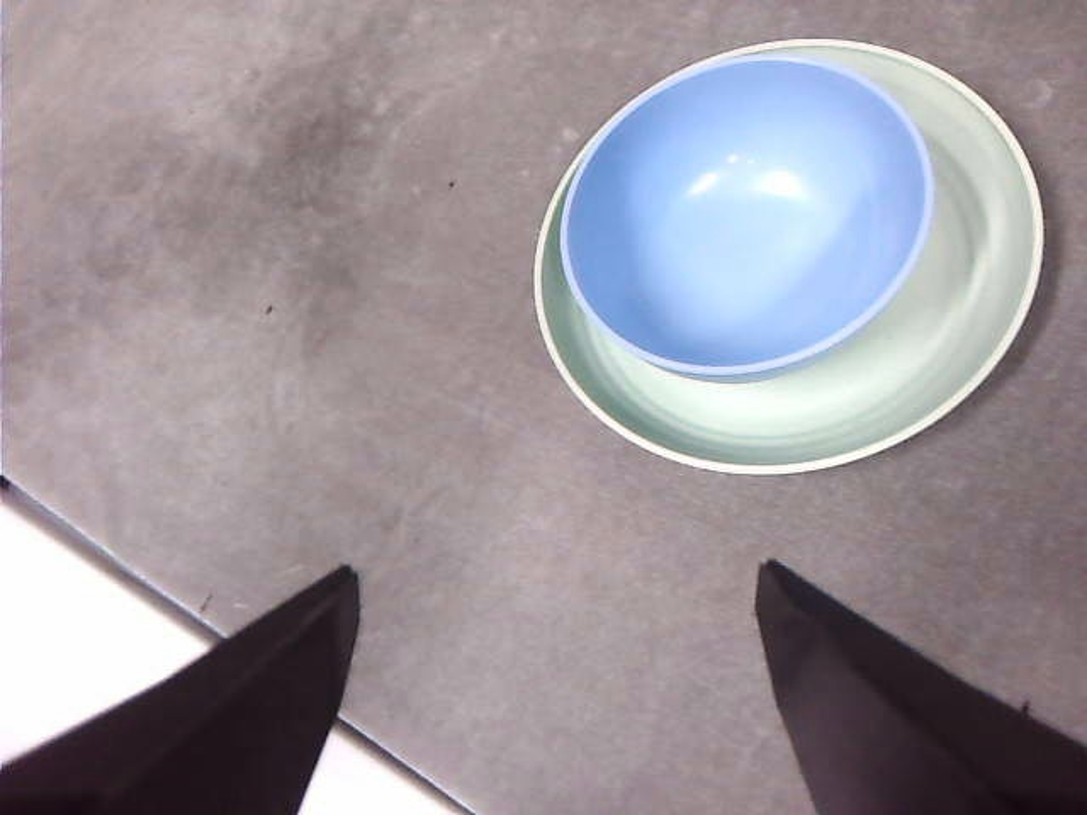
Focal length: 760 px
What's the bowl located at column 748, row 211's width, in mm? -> 139 mm
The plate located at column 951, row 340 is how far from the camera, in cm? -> 29.8 cm
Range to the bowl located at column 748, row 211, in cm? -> 35.5 cm
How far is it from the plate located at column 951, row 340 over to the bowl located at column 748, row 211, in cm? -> 10.7 cm
